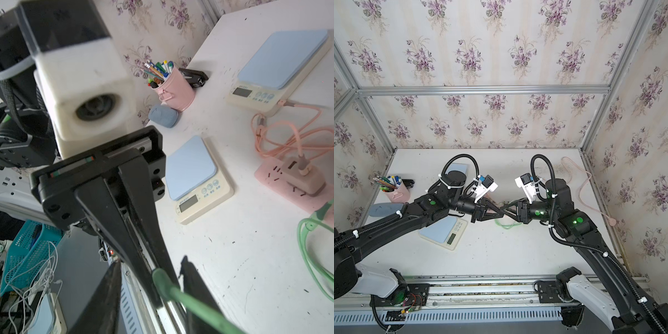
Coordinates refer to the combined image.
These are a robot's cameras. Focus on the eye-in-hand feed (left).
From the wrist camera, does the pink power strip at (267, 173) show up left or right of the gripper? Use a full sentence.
Aligning the TCP with the pink power strip at (267, 173) requires a shift to the right.

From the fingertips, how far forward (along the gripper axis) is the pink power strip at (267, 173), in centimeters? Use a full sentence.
Projected onto the approach axis, the distance from the fingertips to the pink power strip at (267, 173) comes to 22.2 centimeters.

